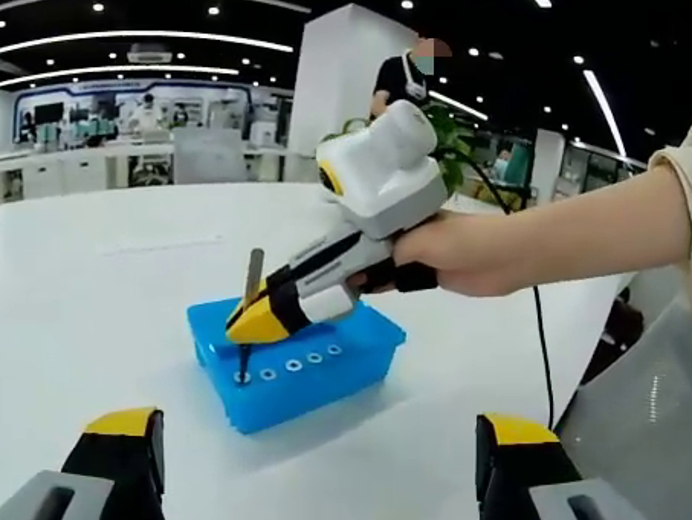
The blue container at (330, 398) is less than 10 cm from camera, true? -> nope
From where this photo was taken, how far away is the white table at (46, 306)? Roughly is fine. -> 27 cm
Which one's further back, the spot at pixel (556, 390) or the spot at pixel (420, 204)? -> the spot at pixel (556, 390)
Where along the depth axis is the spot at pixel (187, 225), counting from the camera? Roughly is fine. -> 62 cm
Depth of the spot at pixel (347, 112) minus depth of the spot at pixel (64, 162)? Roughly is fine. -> 121 cm
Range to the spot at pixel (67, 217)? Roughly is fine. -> 55 cm
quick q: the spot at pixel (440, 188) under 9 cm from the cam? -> nope
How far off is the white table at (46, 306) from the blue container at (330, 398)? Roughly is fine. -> 37 cm
